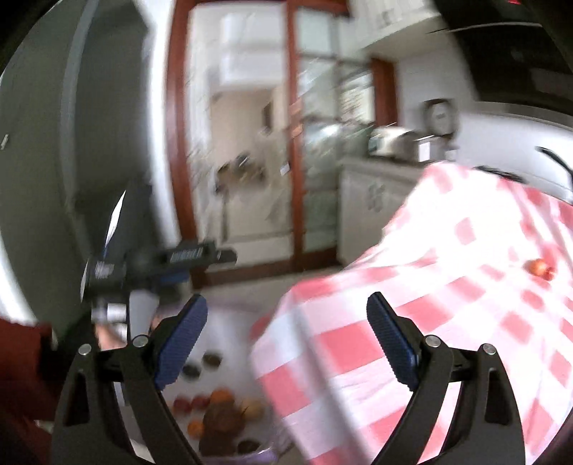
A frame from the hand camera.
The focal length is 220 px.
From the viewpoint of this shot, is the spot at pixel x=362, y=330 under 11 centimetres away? No.
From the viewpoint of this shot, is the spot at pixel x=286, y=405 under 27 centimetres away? Yes.
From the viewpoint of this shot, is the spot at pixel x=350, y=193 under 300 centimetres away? Yes.
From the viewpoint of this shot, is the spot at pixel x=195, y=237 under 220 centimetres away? Yes.
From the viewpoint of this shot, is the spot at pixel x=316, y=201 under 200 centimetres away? Yes.
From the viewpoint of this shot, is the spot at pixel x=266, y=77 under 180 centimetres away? Yes.
